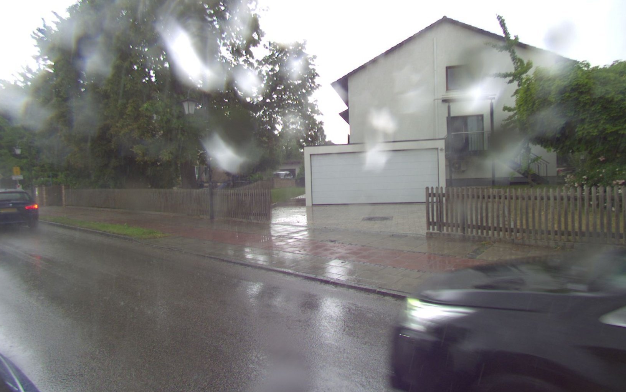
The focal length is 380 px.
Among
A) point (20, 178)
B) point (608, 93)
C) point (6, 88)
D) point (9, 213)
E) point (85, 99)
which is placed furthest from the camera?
point (6, 88)

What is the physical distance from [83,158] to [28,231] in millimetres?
7371

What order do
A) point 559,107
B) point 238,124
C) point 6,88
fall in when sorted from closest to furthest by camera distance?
point 559,107
point 238,124
point 6,88

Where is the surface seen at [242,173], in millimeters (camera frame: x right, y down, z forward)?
(-6731, -2089, 36595)

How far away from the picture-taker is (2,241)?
39.8ft

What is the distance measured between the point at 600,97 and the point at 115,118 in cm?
1807

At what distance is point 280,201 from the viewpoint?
1843 cm

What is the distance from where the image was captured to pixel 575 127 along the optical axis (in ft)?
33.2

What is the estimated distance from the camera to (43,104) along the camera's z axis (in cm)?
2162

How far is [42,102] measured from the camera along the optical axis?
19809 millimetres

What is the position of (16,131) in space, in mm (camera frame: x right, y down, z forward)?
(-24969, -5306, 32400)

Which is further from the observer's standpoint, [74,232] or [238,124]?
[238,124]

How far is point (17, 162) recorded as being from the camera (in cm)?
3294

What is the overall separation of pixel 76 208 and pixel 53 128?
483 centimetres

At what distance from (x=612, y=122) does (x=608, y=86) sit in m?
0.86

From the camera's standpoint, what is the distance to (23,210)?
12.6m

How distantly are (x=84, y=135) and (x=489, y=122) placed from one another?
69.7 ft

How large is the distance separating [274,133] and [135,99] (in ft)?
21.7

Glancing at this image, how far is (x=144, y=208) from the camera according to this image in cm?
1765

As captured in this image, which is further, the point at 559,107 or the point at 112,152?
the point at 112,152

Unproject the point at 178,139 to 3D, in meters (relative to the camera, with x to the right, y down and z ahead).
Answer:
(-6.16, -2.54, 17.57)

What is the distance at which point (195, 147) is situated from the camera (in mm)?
17687

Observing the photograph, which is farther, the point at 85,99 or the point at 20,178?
the point at 20,178
